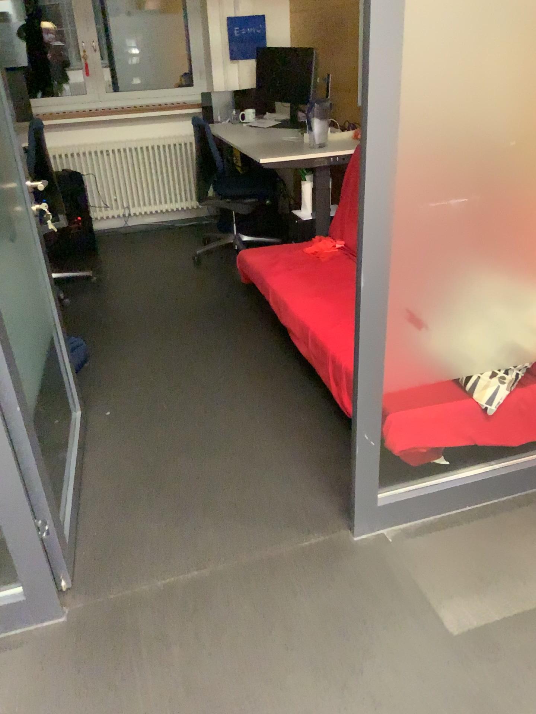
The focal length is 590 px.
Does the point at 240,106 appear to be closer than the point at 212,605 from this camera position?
No

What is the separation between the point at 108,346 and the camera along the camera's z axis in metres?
3.20

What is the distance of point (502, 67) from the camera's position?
4.48 feet

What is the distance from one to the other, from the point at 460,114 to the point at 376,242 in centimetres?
35

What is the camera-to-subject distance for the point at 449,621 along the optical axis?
1.61m

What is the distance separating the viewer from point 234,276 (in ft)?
12.8

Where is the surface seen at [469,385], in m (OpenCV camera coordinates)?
(0.64, 0.11, 1.89)

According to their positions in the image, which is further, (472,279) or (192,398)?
(192,398)

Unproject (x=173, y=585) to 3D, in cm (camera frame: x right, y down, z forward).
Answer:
(-28, 70, 177)

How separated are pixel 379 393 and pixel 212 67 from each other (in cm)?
408

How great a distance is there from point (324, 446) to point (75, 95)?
378cm

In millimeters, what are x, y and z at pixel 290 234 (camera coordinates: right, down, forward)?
(151, -741, 3826)

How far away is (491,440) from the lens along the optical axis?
6.51 ft

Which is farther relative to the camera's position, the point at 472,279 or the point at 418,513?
the point at 418,513

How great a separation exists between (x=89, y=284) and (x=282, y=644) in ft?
9.85

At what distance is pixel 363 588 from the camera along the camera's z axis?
1.72m

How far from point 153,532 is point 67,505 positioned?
30cm

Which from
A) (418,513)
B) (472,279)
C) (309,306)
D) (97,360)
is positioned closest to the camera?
(472,279)

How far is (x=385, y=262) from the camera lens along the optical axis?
1.46 metres

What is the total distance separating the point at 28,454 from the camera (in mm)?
1514

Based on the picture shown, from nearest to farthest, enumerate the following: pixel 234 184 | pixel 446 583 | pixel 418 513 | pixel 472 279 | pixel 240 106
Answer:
pixel 472 279 < pixel 446 583 < pixel 418 513 < pixel 234 184 < pixel 240 106

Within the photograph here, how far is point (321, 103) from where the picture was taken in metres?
3.52

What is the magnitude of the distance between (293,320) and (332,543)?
101 cm
